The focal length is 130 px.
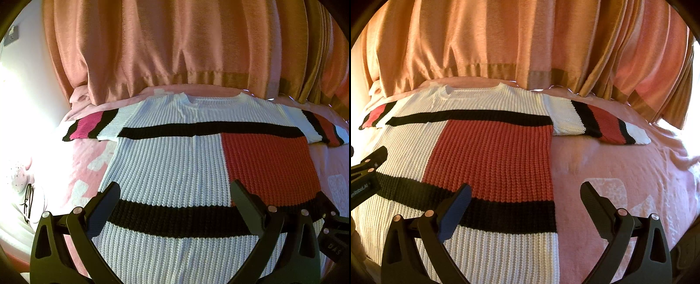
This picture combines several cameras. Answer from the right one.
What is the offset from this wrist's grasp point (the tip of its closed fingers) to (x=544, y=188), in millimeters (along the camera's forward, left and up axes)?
(92, -29, -35)

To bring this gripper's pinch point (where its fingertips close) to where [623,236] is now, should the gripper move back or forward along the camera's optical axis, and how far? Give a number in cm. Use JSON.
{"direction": "back", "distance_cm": 8.4}

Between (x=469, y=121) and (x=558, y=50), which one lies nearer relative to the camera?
(x=469, y=121)

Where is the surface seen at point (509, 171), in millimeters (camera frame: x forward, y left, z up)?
(236, 30, -44)

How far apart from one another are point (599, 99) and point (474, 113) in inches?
18.89

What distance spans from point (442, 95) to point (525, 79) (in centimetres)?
28.9

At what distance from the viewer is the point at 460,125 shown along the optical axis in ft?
0.932

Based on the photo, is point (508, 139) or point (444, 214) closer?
point (444, 214)

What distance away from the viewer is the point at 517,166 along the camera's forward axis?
0.795 ft

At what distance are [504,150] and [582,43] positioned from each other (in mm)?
413

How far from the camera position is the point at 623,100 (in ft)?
1.628

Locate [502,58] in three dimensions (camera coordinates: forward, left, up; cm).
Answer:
(38.8, 8.3, 30.1)

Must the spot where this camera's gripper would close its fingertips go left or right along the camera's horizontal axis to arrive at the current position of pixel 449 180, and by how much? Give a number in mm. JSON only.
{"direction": "left", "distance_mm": 136}

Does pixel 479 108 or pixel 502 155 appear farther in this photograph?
pixel 479 108

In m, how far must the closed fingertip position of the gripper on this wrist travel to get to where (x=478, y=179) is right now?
0.122

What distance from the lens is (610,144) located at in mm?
329

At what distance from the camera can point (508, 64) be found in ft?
1.345

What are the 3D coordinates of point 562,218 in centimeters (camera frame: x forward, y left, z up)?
(20.5, -6.3, -12.5)

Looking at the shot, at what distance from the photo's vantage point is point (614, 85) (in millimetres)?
457

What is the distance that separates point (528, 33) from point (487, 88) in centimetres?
23.5

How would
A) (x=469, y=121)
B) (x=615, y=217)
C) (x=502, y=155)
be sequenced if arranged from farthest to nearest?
1. (x=469, y=121)
2. (x=502, y=155)
3. (x=615, y=217)

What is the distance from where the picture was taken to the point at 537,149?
271 millimetres

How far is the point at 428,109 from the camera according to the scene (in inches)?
12.57

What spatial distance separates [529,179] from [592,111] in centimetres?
32.0

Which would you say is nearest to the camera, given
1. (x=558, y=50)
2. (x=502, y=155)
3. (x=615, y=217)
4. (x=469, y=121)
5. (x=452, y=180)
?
(x=615, y=217)

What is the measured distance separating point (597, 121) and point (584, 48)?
0.820ft

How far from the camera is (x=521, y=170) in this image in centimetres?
23.8
